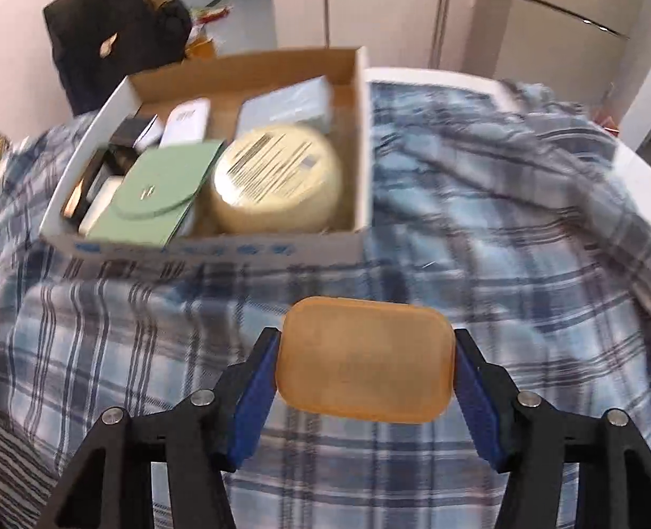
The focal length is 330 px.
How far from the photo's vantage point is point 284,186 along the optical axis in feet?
0.525

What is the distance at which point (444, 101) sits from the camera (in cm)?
25.5

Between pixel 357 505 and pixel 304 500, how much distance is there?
0.026 m

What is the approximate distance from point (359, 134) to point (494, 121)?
126mm

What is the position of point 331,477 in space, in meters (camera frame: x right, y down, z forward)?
(0.000, 0.106, 0.137)

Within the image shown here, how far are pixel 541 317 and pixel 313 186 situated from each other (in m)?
0.154

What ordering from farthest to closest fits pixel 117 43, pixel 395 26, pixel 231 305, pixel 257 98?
1. pixel 395 26
2. pixel 117 43
3. pixel 257 98
4. pixel 231 305

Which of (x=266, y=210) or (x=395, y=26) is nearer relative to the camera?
(x=266, y=210)

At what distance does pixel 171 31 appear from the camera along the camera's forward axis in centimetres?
94.2

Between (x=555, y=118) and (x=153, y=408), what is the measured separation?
377 millimetres

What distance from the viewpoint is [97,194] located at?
0.206 m

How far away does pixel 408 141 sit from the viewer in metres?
0.233

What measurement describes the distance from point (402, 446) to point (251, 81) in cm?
30.4

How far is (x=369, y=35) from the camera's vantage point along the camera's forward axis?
4.165 feet

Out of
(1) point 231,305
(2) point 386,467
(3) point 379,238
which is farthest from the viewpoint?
(3) point 379,238

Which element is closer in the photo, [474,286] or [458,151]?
[474,286]

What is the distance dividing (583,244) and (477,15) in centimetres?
142.8

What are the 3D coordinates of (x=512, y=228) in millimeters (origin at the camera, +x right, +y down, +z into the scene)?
(129, -24, 198)

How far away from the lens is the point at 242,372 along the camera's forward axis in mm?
88

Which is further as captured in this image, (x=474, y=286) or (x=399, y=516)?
(x=474, y=286)

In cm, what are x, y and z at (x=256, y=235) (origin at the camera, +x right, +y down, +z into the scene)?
(-3.5, -1.5, 16.2)

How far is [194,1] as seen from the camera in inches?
87.18

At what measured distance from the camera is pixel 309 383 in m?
0.107
